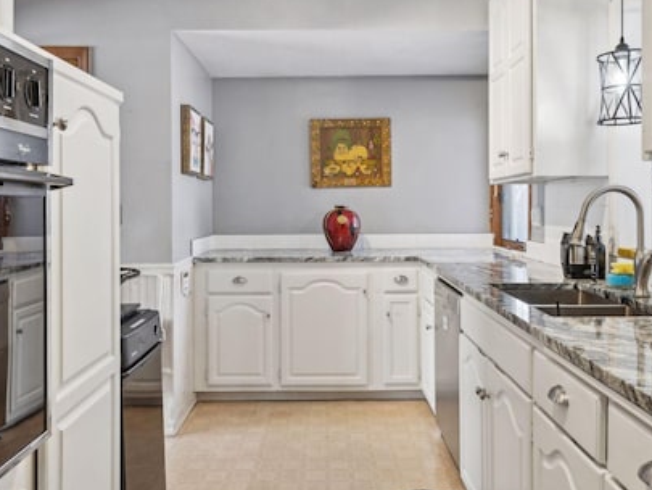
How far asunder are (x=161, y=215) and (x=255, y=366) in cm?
108

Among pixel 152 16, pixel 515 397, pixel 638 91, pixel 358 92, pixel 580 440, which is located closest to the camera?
pixel 580 440

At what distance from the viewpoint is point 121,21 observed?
3.64m

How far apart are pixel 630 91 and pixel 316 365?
2.38 m

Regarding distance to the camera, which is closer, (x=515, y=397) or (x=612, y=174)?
(x=515, y=397)

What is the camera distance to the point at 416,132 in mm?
4682

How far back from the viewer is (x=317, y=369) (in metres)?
4.06

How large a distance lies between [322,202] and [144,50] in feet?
5.38

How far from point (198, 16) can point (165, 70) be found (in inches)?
13.6

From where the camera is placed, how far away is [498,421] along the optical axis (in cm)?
216

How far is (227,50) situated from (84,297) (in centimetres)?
275

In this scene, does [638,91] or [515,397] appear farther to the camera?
[638,91]

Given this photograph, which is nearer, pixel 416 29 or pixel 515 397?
pixel 515 397

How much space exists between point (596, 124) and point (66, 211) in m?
2.27

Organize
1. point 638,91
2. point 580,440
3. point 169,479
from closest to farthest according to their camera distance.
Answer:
point 580,440 < point 638,91 < point 169,479

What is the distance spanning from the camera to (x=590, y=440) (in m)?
1.37

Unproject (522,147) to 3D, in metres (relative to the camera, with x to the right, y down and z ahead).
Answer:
(0.90, -0.45, 3.05)

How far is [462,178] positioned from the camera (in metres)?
4.70

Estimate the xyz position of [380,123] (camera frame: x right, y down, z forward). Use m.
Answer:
(0.38, -0.85, 4.68)

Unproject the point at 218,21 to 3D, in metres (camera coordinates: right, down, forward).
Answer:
(-0.59, -1.22, 3.66)

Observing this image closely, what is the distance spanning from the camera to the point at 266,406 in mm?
4034

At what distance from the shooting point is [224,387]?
405 cm

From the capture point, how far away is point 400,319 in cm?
404
